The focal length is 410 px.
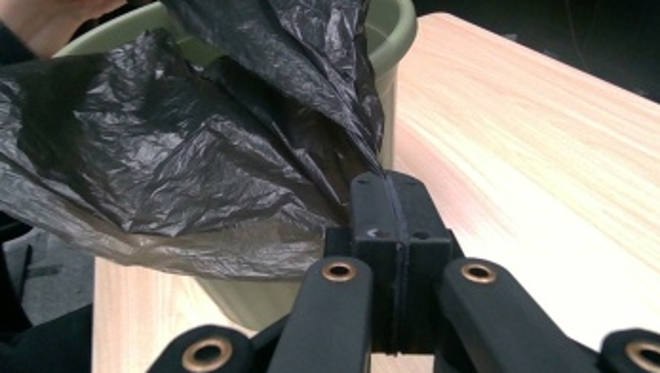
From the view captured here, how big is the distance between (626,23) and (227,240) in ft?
5.493

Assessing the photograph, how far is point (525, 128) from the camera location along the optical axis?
0.432 meters

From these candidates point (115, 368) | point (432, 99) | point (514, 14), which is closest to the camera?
point (115, 368)

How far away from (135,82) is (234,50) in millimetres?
55

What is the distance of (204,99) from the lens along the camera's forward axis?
176 millimetres

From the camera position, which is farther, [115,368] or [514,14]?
[514,14]

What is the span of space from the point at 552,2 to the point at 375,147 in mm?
1675

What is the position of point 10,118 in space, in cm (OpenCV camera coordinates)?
(-13.2, -2.8, 17.3)

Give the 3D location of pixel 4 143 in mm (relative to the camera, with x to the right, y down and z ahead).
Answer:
(-131, -17, 168)

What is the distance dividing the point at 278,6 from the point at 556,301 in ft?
0.877

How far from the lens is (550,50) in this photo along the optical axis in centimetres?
157.2

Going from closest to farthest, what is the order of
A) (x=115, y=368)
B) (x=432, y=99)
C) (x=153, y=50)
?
(x=153, y=50)
(x=115, y=368)
(x=432, y=99)

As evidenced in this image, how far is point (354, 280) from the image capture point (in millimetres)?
70

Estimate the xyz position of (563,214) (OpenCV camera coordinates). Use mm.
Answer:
(198, 23, 343)

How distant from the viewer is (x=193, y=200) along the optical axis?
0.520ft

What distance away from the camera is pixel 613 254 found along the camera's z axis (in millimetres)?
307

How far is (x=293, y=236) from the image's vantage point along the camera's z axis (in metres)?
0.153

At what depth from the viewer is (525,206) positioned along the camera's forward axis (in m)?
0.355

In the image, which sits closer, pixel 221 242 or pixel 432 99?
pixel 221 242

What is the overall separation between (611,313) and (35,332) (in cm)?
52.8

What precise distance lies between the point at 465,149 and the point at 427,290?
14.57 inches

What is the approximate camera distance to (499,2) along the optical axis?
1.515 m
